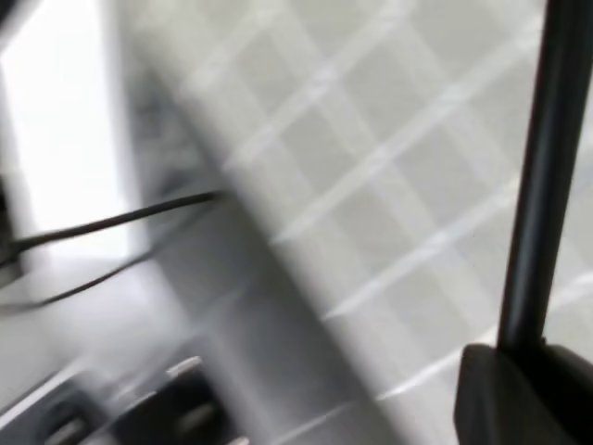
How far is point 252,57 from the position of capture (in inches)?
11.45

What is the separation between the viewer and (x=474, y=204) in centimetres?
24.8

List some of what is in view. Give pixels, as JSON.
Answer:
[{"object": "pen", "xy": [542, 177]}]

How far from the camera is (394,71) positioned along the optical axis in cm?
25.6

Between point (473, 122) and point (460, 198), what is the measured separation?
0.033 meters

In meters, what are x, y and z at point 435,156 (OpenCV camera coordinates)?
(0.067, -0.037, 0.253)

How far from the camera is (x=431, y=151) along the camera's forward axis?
254 mm

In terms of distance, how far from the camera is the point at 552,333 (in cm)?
24.1

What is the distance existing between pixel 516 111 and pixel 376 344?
0.422ft

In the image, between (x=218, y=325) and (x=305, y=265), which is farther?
(x=218, y=325)

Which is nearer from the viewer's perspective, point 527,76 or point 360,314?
point 527,76

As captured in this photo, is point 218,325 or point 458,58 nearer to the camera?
point 458,58

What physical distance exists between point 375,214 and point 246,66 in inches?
4.03

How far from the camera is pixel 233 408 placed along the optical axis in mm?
367

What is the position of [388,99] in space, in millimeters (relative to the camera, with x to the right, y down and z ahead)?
(47, -64, 260)

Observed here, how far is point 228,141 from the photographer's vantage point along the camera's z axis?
310mm

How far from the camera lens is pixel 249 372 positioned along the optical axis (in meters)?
0.398

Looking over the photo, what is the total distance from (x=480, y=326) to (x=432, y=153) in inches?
3.19
